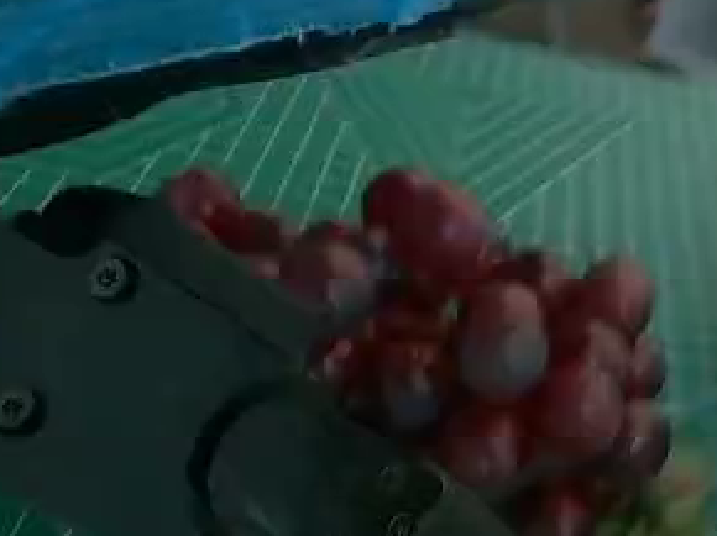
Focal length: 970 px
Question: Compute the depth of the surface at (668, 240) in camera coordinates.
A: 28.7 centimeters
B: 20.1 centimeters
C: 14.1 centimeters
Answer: A: 28.7 centimeters

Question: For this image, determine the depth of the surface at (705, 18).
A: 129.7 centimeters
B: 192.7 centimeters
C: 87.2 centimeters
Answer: B: 192.7 centimeters

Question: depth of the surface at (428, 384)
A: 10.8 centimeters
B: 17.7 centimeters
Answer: B: 17.7 centimeters

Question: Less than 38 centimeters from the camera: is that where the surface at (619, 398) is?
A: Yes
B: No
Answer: A: Yes

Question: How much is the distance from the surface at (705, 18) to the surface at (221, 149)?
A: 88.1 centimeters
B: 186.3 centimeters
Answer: B: 186.3 centimeters

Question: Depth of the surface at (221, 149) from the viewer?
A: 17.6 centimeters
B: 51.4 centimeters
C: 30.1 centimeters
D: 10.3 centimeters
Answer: C: 30.1 centimeters

